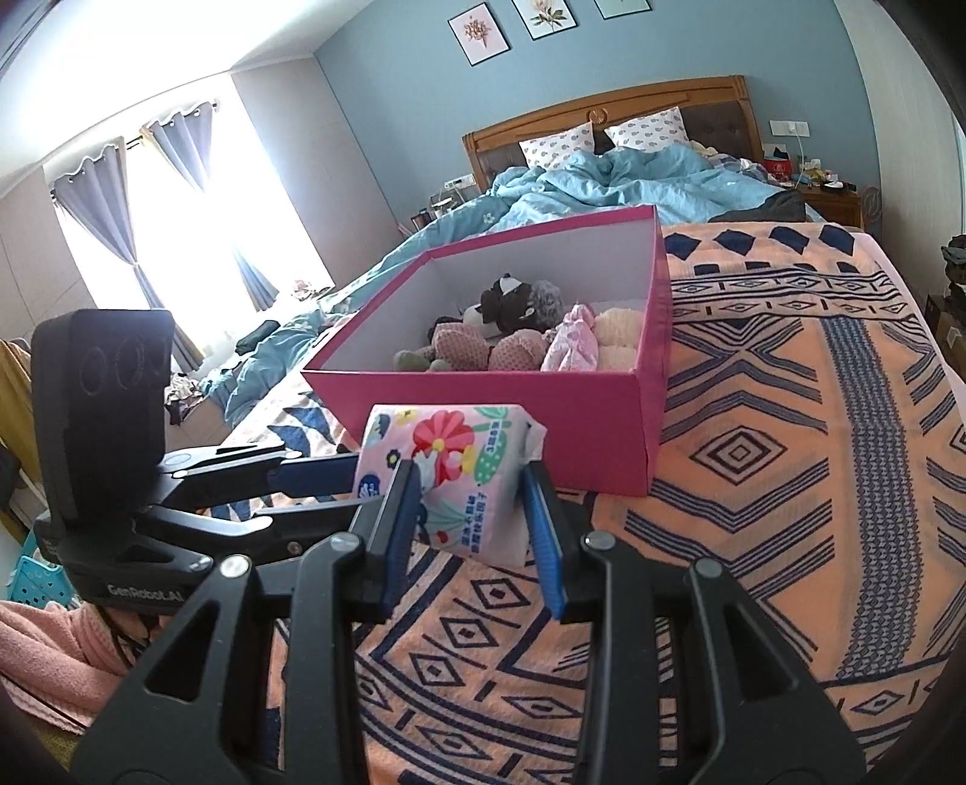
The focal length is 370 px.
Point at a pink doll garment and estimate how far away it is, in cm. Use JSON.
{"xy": [574, 345], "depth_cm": 25.4}
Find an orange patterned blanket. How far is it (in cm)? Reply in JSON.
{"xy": [755, 483], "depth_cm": 17.4}
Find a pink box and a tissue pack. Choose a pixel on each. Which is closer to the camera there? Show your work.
Pink box: pixel (594, 428), depth ≈ 18.5 cm
Tissue pack: pixel (453, 471), depth ≈ 12.0 cm
Comparison: 12.0 < 18.5
Closer: tissue pack
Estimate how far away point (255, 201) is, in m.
2.087
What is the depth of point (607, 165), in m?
1.303
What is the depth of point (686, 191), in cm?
83.0
